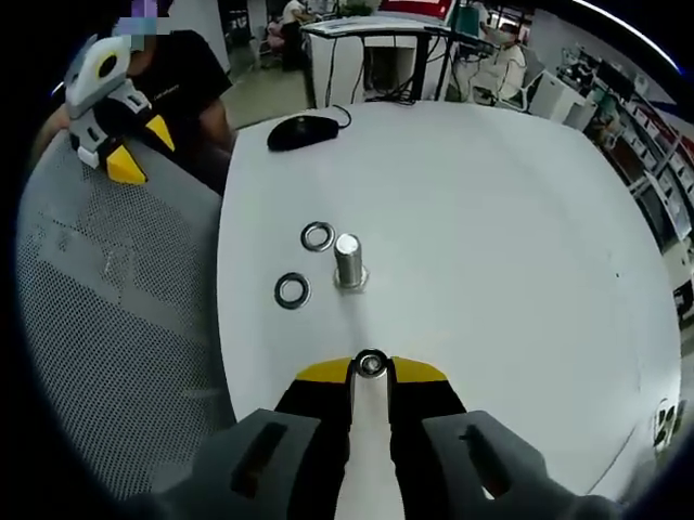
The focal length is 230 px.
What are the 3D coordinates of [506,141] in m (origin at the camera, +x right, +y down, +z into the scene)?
(0.291, -0.233, 0.343)

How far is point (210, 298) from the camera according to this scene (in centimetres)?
22.8

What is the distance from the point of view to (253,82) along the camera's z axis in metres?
2.135

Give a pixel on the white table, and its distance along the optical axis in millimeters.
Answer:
(487, 217), 250 millimeters

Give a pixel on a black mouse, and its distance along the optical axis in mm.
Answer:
[303, 131], 297 mm

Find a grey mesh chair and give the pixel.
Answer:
(110, 324)

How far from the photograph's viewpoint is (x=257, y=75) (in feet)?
7.208

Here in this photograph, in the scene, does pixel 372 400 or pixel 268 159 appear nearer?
pixel 372 400

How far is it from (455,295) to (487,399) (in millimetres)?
109

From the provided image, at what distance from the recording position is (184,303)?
0.191 metres

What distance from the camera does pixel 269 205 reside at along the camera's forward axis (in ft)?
0.850

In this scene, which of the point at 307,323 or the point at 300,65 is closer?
the point at 307,323

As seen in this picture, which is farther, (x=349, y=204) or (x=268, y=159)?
(x=268, y=159)

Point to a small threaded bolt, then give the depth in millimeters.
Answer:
(370,364), 119 millimeters

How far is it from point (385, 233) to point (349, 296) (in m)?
0.077

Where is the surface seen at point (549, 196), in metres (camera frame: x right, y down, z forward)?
(0.318, -0.104, 0.278)

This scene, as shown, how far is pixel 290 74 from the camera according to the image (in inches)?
83.26

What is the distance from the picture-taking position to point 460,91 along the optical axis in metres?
1.518

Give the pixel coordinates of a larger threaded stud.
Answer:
[348,260]

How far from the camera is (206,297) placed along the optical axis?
223mm

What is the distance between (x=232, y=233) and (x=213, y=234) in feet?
0.143

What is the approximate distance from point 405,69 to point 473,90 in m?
0.650
